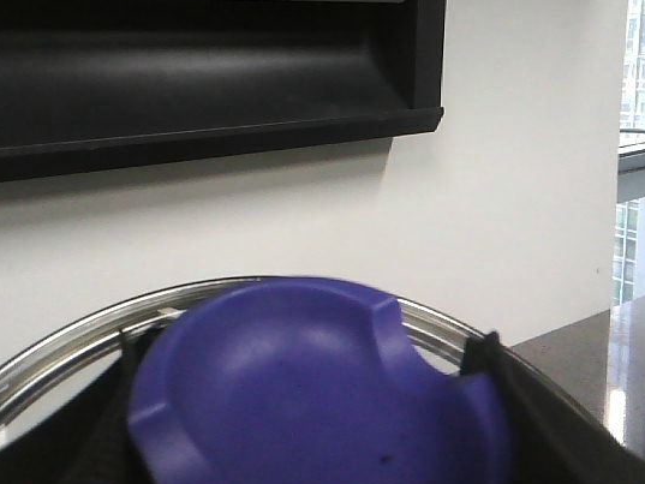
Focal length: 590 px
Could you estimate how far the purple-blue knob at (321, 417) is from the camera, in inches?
3.9 inches
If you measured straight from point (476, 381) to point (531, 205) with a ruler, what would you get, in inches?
27.1 inches
